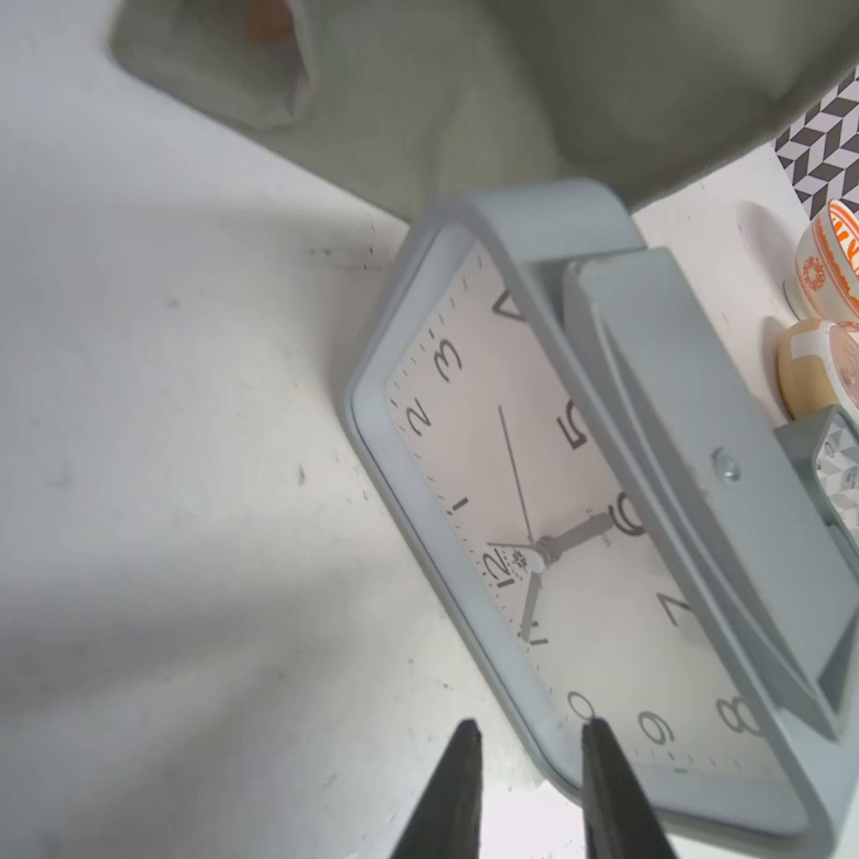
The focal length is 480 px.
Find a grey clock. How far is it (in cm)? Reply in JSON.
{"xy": [564, 439], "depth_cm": 11.1}
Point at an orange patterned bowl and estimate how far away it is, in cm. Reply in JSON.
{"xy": [845, 290], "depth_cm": 38.9}
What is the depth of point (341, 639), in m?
0.138
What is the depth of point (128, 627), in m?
0.112
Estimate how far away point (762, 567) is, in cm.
10.0
